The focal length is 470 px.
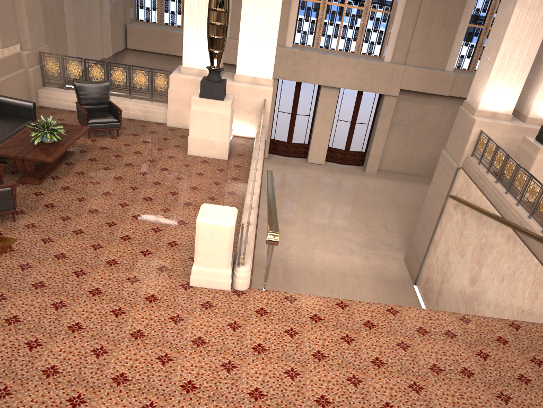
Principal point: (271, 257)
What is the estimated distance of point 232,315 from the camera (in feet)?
15.5

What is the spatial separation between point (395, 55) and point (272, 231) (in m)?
12.6

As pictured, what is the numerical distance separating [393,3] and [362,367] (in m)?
14.0

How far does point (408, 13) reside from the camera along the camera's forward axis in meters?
14.3

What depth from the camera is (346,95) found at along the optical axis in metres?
15.8

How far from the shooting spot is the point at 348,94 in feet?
51.6

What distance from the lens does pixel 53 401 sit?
3.60 m

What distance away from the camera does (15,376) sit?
374cm

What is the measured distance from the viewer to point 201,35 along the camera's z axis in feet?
28.1

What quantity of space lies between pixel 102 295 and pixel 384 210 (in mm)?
11082

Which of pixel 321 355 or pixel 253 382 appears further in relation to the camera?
pixel 321 355

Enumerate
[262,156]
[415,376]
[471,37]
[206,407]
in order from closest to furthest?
[206,407], [415,376], [262,156], [471,37]

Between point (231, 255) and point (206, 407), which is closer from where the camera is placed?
point (206, 407)

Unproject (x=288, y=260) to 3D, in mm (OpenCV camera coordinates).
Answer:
(415, 68, 11242)

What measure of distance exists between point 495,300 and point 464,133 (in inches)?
147

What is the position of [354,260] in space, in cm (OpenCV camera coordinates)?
(207, 6, 1166)

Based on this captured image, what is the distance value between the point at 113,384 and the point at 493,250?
6.49 meters

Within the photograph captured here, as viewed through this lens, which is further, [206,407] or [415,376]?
[415,376]

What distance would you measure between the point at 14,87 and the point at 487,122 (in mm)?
8819

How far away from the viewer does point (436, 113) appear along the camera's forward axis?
1614 centimetres

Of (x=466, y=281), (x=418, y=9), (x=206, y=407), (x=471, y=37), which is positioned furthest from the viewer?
(x=471, y=37)

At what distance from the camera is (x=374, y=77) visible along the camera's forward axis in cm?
1493

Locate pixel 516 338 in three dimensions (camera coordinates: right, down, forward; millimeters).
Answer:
(2640, 870, 5029)
